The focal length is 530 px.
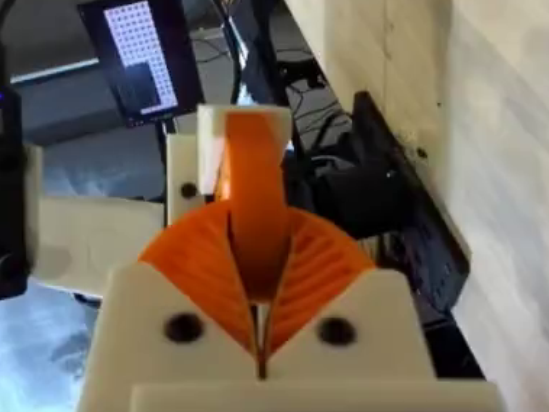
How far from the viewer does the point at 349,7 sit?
1.568 ft

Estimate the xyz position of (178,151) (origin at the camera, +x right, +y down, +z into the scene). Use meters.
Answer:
(-0.057, -0.033, 0.313)

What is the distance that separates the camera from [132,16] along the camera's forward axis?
6.529 feet

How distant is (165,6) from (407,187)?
5.928ft

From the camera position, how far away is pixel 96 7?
192.9 cm

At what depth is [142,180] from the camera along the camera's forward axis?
10.062ft

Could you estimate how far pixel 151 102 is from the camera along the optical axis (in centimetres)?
229.2

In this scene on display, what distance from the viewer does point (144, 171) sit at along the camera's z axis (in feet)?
10.143

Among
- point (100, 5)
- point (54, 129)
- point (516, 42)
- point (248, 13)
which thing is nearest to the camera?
point (516, 42)

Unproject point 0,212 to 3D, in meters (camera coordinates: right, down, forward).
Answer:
(-0.156, 0.004, 0.294)

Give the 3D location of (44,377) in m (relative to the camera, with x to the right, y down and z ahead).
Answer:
(-1.065, 0.794, 2.425)

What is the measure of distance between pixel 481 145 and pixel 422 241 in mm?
122

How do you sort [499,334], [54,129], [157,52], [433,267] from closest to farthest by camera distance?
[499,334] → [433,267] → [157,52] → [54,129]

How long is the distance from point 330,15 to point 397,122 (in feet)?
0.519

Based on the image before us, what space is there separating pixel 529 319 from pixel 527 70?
14.9 cm

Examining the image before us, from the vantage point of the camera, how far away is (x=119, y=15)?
1.977m

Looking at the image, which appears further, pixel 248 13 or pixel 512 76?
pixel 248 13

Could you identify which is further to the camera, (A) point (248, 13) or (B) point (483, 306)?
(A) point (248, 13)

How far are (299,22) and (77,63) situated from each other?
9.893 ft

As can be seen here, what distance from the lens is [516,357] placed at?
0.351 m

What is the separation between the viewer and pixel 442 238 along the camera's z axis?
0.395m

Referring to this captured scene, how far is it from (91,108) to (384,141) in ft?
10.142
